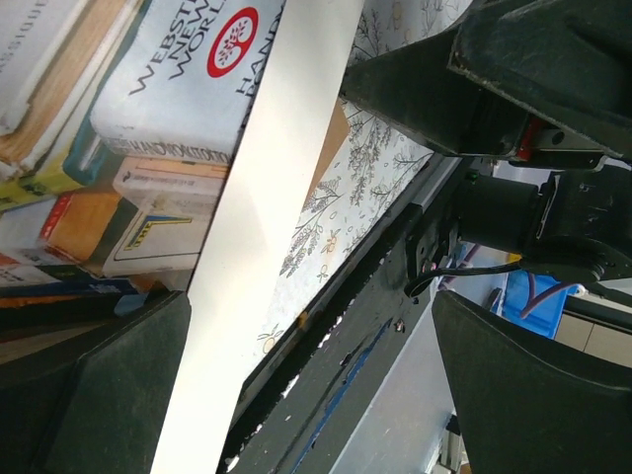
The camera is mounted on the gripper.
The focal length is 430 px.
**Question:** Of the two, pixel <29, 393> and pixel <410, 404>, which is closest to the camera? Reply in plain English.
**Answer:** Looks like pixel <29, 393>.

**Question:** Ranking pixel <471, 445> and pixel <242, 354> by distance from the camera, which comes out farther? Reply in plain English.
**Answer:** It's pixel <242, 354>.

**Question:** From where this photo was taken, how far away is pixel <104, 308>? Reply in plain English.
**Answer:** About 12.9cm from the camera.

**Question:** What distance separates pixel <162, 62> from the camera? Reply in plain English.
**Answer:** It's roughly 12.5cm from the lens.

